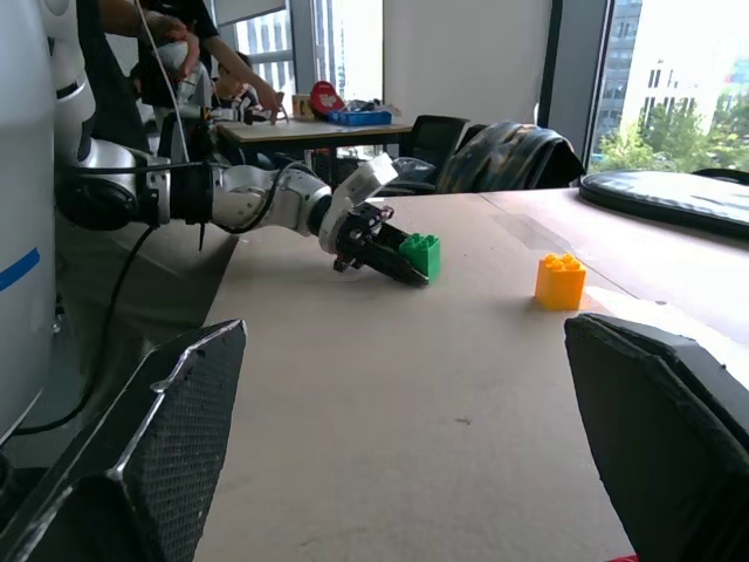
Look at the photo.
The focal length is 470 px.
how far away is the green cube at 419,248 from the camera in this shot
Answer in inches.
17.9 inches.

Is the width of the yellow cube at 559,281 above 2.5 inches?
Nope.

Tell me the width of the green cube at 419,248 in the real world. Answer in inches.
1.7 inches.

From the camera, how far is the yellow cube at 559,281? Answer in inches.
15.3 inches.

